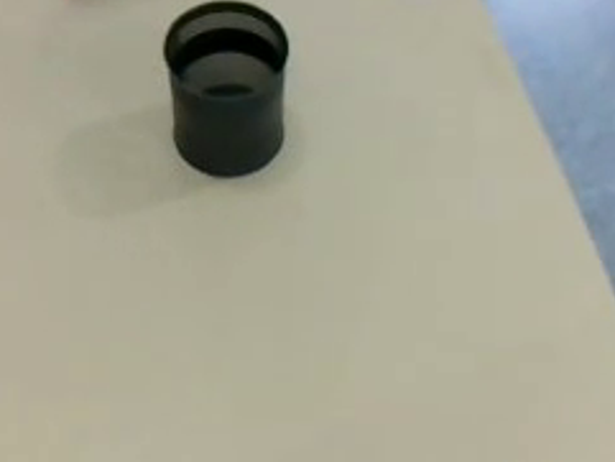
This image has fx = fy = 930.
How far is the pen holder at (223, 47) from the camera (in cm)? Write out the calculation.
Actual span ≈ 12.2 cm
Opposite edges: (225, 1), (225, 174)
Apparent span = 174 − 1 = 173 px
Depth = focal length × actual span / apparent span = 930 × 12.2 / 173 = 65.6 cm
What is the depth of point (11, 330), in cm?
61.4
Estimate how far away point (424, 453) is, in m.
0.573
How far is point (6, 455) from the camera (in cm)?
57.5
